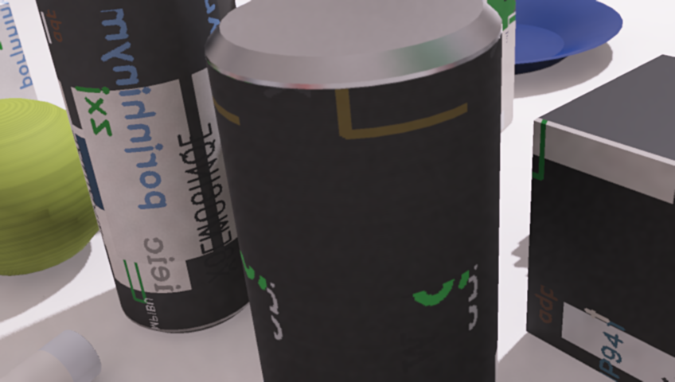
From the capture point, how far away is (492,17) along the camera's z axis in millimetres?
165

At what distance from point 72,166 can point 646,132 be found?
0.200 m

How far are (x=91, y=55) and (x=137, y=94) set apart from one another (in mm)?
17

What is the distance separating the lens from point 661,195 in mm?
196

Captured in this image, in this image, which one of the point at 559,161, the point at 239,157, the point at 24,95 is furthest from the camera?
the point at 24,95

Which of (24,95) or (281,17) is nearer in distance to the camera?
(281,17)

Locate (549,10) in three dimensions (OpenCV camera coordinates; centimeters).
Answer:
(14.2, -12.1, 52.0)

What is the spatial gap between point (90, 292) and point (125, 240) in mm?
59

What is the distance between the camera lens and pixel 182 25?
0.223 meters

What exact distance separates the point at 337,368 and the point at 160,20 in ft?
0.358

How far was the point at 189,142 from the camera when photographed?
23.7 centimetres

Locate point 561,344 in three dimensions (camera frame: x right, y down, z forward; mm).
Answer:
(71, 48, 245)

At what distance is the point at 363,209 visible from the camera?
0.158m

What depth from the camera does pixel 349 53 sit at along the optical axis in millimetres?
147

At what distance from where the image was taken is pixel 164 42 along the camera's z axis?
0.221 m

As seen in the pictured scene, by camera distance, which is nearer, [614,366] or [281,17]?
[281,17]

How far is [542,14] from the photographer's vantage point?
521 millimetres

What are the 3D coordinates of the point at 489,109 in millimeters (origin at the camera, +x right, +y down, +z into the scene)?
(32, -17, 164)

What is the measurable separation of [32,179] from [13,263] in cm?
3.5

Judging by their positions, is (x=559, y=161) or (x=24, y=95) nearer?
(x=559, y=161)

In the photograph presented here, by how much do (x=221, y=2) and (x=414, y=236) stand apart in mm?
204

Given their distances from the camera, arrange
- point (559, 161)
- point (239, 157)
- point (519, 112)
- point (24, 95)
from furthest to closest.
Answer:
point (24, 95)
point (519, 112)
point (559, 161)
point (239, 157)

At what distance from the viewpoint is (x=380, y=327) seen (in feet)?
0.568
